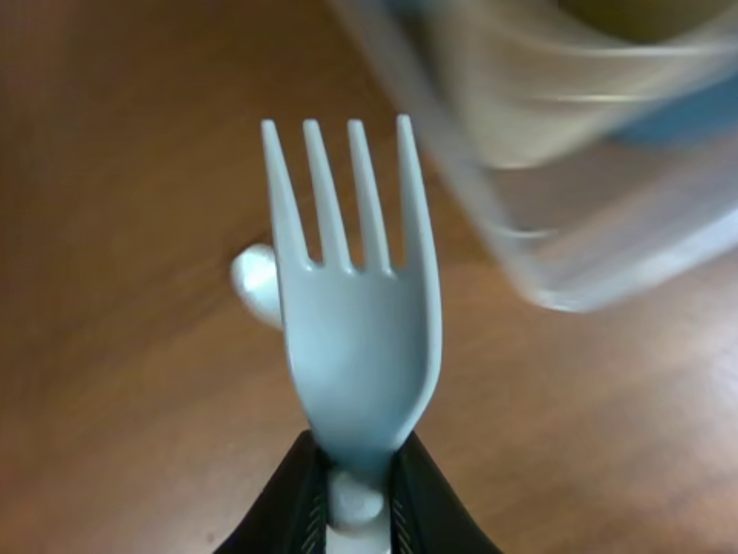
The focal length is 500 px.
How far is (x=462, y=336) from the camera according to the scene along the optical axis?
1.047ft

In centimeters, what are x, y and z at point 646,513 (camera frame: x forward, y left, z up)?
(32.4, -18.1, -15.4)

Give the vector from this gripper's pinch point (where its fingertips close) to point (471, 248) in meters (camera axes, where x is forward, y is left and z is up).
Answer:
(0.218, -0.066, 0.052)

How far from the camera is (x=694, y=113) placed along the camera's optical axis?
0.299 meters

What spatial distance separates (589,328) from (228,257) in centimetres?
23.4

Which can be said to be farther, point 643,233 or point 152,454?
point 152,454

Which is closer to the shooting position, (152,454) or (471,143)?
(471,143)

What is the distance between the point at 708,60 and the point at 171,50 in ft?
1.072

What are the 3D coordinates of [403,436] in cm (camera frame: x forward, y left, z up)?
(9.6, -0.7, -3.0)

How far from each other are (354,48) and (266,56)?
5.5 cm

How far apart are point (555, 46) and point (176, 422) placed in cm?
34.1

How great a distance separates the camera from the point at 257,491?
0.336 meters

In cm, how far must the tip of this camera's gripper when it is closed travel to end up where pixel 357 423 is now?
0.6

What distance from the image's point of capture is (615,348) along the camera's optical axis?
0.315 meters

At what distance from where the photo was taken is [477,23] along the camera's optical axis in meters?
0.301

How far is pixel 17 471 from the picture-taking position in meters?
0.345

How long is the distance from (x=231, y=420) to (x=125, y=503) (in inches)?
3.91

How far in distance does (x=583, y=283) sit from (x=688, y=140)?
105 millimetres

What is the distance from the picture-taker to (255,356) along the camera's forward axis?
0.327 meters

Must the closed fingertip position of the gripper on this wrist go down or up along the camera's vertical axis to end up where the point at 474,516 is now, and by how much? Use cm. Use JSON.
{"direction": "down", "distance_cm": 12.5}

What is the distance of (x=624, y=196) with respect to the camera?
30.5 cm

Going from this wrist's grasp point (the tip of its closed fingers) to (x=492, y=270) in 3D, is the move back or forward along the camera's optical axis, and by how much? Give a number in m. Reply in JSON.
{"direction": "forward", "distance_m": 0.219}

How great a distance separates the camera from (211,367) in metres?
0.330

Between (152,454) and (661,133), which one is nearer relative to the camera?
(661,133)

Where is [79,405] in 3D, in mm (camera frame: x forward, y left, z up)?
(337, 199, -88)
